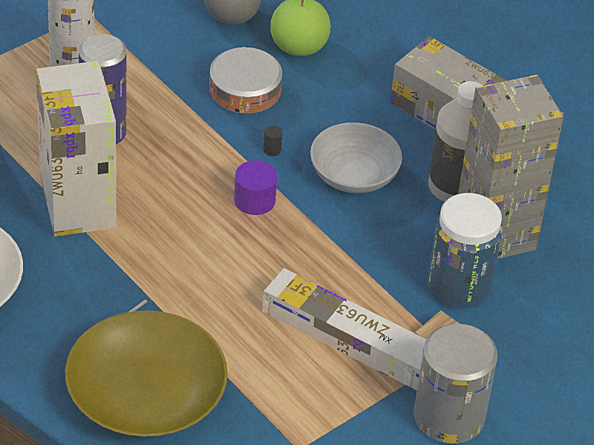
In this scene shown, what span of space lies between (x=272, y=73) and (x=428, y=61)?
7.16 inches

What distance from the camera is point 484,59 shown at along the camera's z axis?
2.60 meters

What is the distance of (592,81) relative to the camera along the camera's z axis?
2589 mm

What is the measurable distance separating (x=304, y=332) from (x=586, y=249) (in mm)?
345

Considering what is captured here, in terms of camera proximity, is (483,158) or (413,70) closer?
(483,158)

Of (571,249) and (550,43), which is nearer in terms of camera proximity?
(571,249)

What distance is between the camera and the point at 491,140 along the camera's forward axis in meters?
2.25

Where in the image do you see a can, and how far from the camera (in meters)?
(455, 383), 2.123 meters

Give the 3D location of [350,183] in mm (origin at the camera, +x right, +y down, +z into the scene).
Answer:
(61, -44, 2441)

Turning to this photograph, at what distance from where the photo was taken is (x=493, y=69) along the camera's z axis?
8.507ft

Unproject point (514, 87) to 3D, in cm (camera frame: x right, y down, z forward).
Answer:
(23.0, -14.2, 226.6)

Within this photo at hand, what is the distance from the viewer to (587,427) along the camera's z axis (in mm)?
2223

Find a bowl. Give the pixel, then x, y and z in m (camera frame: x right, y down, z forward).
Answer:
(356, 157), at (0.068, -0.075, 2.470)

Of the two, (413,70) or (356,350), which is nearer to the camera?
(356,350)

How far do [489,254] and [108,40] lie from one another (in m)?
0.49

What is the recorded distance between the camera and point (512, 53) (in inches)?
102.96

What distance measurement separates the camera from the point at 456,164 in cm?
238.7

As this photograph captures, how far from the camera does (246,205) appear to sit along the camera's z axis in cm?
239.5

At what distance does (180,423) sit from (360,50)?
0.62 m
